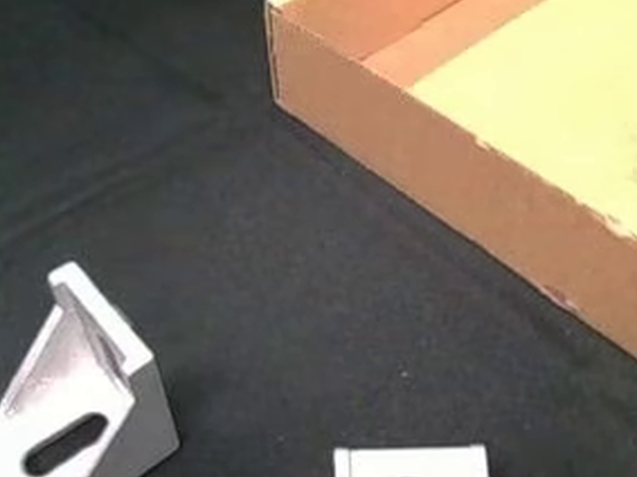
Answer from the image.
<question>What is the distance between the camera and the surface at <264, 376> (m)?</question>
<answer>The depth is 0.229 m.</answer>
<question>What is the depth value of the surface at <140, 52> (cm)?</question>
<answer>It's roughly 32.0 cm from the lens.</answer>
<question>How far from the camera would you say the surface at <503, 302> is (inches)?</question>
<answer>Roughly 9.6 in.</answer>
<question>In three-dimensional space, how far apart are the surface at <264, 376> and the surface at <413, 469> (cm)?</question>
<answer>My estimate is 4.7 cm.</answer>
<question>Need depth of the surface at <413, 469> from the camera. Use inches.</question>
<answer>8.0 in or so.</answer>
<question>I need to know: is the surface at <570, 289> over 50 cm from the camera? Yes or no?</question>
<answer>No.</answer>
